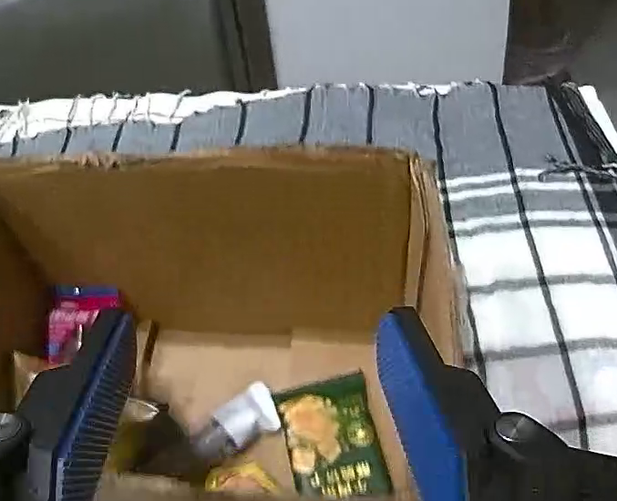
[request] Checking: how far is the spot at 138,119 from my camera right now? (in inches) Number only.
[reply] 21.2
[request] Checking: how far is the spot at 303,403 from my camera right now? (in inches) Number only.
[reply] 12.1
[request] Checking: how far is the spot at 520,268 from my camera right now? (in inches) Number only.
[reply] 14.8
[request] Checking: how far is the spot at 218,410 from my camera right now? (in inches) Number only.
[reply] 12.2
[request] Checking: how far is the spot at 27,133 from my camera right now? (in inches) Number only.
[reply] 21.5
